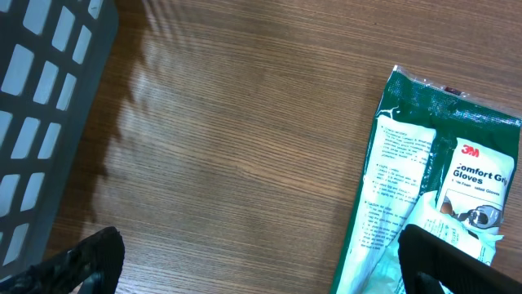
In a per-half count of items, which half's total, right or left, does the green glove package not add to?
left
If only the right half of the picture were blacked out, would the green glove package be mostly blacked out too?
yes
